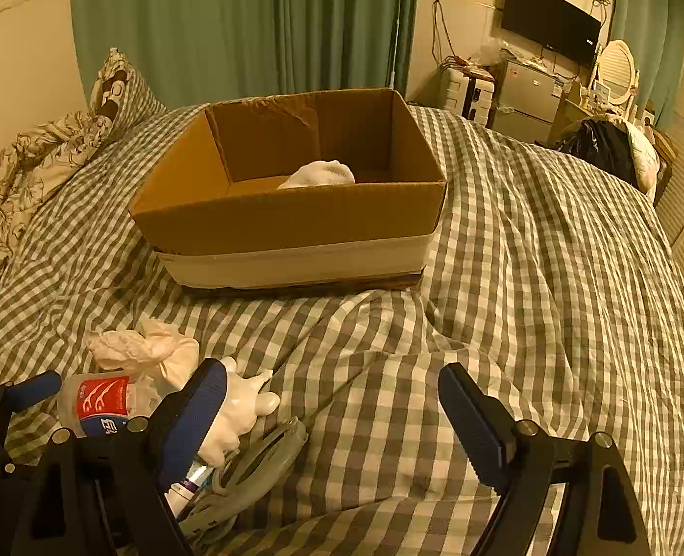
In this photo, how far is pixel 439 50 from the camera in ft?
5.010

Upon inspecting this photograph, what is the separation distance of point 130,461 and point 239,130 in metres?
0.340

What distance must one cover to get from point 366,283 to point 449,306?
0.076 meters

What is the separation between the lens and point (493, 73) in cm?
135.5

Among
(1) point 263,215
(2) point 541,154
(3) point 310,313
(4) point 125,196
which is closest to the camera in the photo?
(1) point 263,215

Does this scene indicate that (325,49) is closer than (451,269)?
No

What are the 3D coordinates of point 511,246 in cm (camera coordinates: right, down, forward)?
(18.9, -3.5, 29.9)

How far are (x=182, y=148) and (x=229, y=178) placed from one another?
0.117 m

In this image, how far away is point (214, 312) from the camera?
0.794 ft

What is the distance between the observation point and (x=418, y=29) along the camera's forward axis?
4.760ft

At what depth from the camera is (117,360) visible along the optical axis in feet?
0.499

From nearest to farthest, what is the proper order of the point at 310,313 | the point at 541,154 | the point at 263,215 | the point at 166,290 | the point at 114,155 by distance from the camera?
the point at 263,215, the point at 310,313, the point at 166,290, the point at 114,155, the point at 541,154

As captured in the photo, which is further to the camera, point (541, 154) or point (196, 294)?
point (541, 154)

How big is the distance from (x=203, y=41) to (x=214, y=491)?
1.540 metres

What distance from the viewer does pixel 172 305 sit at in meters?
0.253

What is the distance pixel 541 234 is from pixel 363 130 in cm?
25.7

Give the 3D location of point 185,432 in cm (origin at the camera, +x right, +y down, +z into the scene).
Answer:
(-4.5, 4.4, 7.0)

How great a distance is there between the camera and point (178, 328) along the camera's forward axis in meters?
0.239

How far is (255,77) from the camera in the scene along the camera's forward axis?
1.524 m

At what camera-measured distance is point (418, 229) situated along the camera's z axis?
19.9 centimetres

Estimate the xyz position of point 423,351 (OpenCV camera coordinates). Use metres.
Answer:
(0.060, 0.055, 0.215)

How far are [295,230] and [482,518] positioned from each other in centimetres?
19.8

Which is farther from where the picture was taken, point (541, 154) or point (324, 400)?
point (541, 154)
